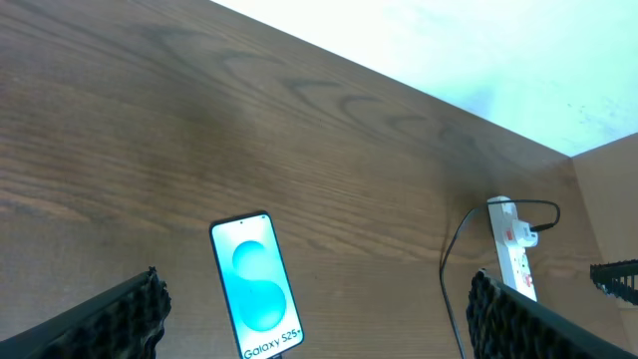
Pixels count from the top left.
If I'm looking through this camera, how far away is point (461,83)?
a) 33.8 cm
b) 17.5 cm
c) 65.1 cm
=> c
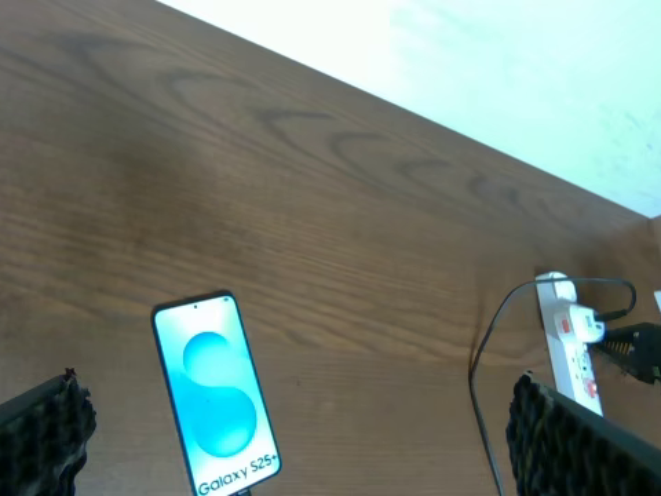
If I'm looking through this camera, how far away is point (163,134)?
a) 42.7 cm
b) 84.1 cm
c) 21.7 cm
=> a
